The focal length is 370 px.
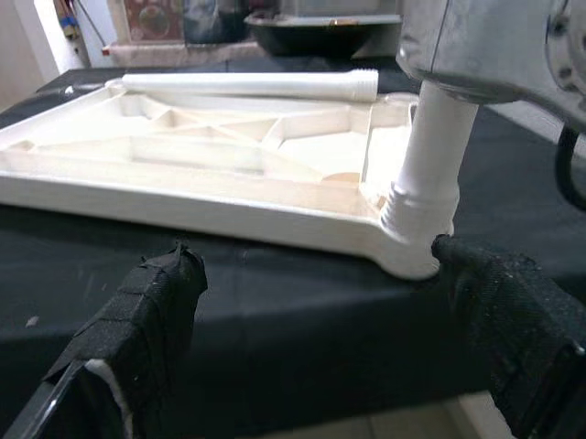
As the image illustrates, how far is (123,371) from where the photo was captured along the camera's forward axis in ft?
0.21

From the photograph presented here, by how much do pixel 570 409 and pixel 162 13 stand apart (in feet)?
4.11

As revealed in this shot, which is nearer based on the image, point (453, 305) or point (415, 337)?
point (453, 305)

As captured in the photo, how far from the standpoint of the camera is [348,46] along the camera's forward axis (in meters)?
0.87

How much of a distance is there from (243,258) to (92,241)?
13.1 centimetres

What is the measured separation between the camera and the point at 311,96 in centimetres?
51.5

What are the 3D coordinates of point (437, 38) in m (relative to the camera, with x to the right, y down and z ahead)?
(0.060, -0.077, 0.159)

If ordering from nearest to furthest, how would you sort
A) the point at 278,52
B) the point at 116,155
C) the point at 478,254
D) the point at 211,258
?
the point at 478,254 < the point at 211,258 < the point at 116,155 < the point at 278,52

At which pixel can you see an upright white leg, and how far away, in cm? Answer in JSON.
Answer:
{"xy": [430, 165], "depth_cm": 22.7}

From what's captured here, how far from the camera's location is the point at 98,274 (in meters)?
0.28

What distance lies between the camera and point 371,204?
0.993ft

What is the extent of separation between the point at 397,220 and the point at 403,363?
0.10 meters

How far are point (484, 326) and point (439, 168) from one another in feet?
0.53

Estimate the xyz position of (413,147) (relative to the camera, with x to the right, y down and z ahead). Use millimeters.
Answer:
(72, -44, 231)

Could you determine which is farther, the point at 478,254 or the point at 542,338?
the point at 478,254

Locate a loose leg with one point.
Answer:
(248,84)

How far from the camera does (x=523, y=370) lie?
0.07 m

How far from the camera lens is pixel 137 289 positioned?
0.249 ft

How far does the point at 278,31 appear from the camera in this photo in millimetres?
860
